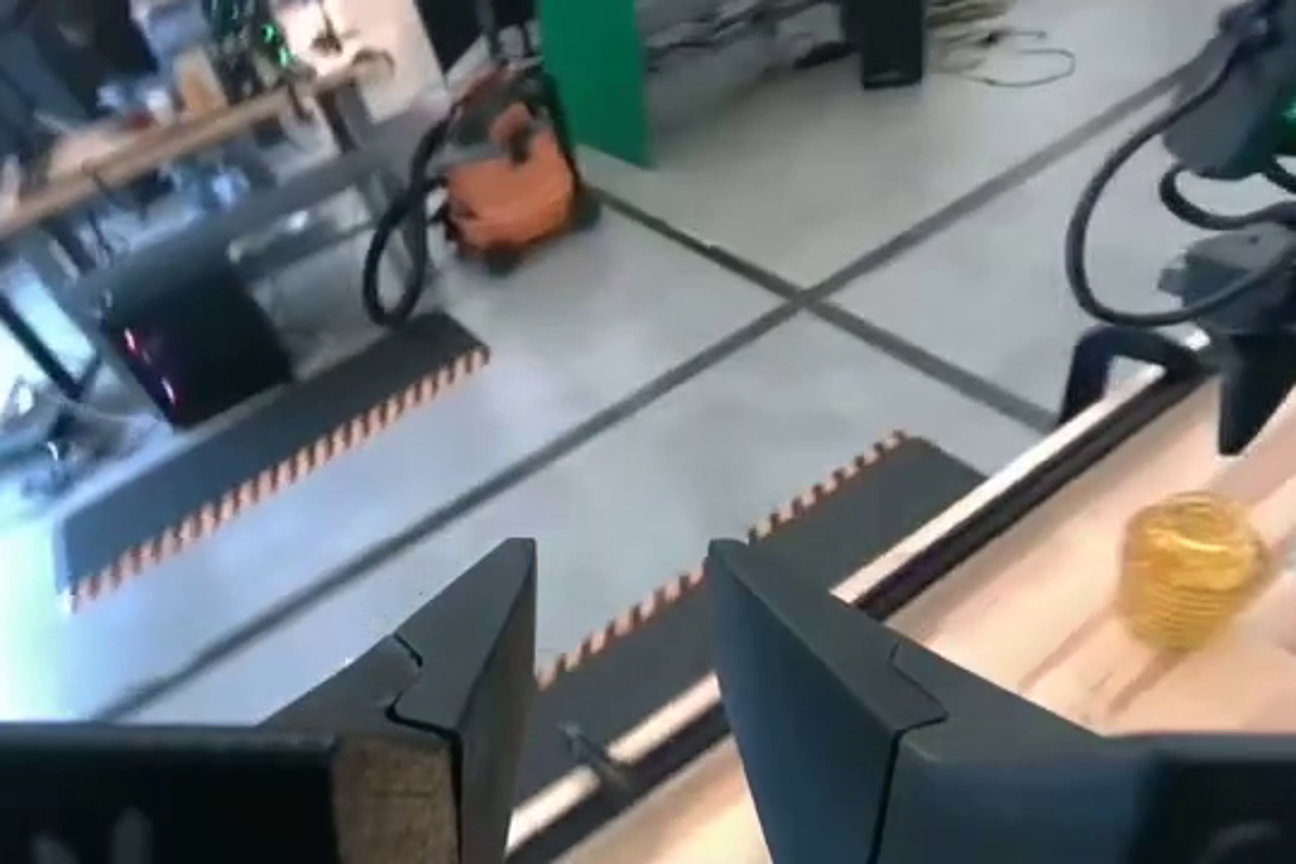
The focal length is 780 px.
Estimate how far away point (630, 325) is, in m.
2.569
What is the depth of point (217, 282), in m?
2.611
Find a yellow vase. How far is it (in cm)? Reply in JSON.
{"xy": [1194, 550], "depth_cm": 47.2}
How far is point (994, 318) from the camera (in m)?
2.134
